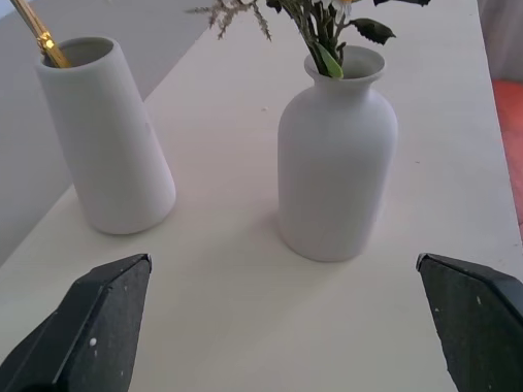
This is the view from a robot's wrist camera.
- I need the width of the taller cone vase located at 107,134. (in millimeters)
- Width-wise, the taller cone vase located at 107,134 comes in at 66 millimeters.
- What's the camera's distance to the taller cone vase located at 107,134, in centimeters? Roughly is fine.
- The camera is separated from the taller cone vase located at 107,134 by 28 centimeters.
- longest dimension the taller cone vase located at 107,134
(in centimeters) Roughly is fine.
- Along its longest axis, the taller cone vase located at 107,134 measures 15 centimeters.
